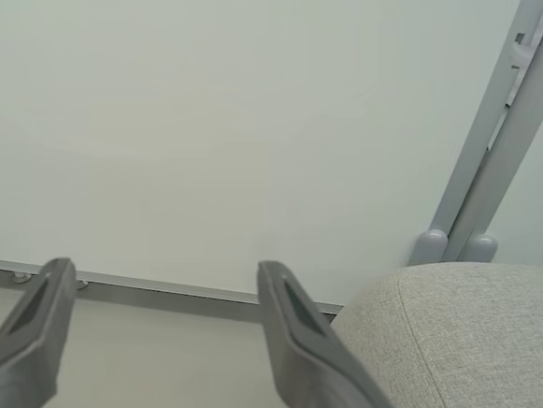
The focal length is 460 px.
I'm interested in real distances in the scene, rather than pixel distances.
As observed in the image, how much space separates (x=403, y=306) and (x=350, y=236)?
0.321m

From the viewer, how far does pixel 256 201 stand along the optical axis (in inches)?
27.12

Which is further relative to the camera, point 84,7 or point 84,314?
point 84,314

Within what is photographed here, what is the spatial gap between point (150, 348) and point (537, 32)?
65.4 cm

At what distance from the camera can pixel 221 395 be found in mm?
660

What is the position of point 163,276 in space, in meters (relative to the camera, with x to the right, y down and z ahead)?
(-0.176, 0.121, 0.742)

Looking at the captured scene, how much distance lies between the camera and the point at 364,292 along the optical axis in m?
0.462

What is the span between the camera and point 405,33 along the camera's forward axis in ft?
1.982

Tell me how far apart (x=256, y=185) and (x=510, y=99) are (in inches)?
12.72

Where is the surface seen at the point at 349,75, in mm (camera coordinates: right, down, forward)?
(91, -158, 620)

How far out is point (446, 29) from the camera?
1.991 feet

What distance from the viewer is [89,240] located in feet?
2.299

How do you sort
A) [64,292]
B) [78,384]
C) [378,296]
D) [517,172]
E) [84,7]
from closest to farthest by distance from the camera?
[64,292] < [378,296] < [84,7] < [78,384] < [517,172]

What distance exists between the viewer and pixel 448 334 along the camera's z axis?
0.363 metres

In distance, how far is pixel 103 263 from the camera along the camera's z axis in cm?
72.3

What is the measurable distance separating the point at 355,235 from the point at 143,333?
1.212ft

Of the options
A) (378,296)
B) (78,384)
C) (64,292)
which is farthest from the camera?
(78,384)

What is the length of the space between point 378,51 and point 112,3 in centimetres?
32.8

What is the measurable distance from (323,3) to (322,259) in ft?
1.173

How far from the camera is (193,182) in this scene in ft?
2.196

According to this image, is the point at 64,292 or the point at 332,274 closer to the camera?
the point at 64,292

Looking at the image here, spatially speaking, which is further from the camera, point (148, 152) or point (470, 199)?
point (470, 199)

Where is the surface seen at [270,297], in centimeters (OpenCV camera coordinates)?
(0.0, 1.9, 9.8)
